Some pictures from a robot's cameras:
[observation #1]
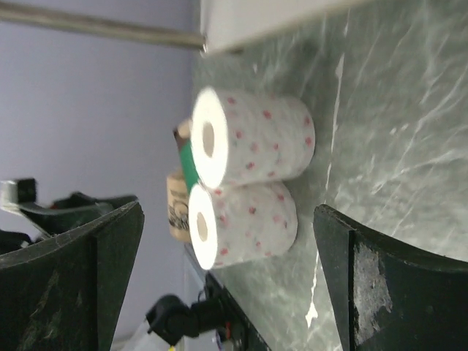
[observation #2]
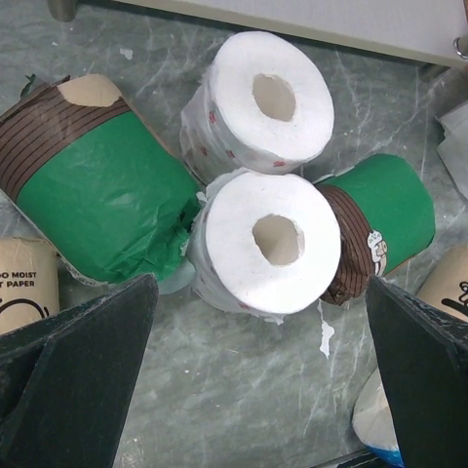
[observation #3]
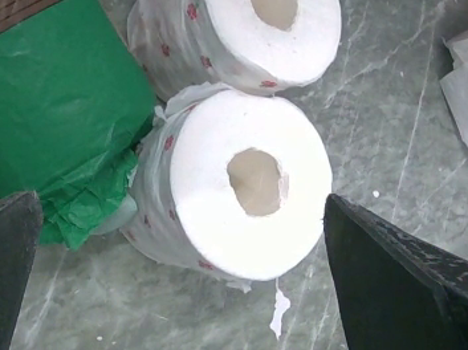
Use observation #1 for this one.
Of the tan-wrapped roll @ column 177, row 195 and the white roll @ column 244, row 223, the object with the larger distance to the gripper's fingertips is the tan-wrapped roll.
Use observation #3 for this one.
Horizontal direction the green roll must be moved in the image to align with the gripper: right.
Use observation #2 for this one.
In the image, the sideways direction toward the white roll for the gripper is left.
